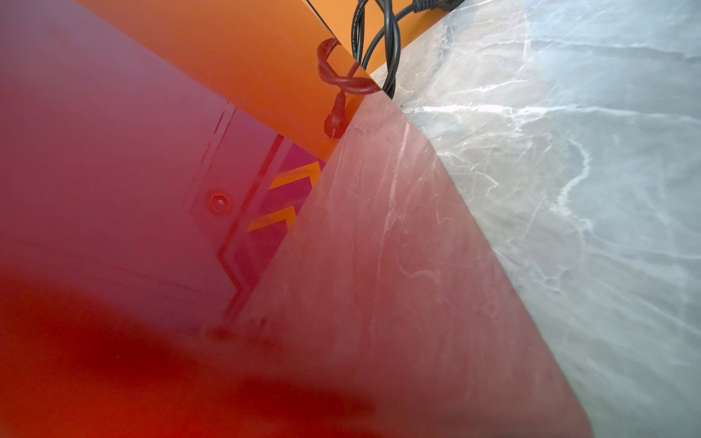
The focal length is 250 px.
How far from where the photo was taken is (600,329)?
91 millimetres

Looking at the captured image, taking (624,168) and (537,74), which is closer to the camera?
(624,168)

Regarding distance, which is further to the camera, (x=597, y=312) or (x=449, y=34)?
(x=449, y=34)

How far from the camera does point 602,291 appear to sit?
9.5 cm

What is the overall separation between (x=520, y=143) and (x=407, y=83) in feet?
0.550

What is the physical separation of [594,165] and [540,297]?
0.066 meters

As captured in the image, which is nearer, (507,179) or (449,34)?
(507,179)

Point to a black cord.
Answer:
(391, 45)

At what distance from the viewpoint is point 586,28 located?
155 millimetres

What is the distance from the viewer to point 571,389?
8.8 cm

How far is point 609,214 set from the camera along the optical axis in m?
0.104

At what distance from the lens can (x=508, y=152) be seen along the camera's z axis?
5.95 inches

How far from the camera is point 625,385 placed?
0.081 m

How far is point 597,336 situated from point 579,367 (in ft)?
0.041

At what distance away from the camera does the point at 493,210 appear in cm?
14.0

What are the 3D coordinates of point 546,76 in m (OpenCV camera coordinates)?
(0.132, -0.083, 0.159)

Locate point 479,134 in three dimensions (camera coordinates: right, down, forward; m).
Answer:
(0.097, -0.053, 0.174)
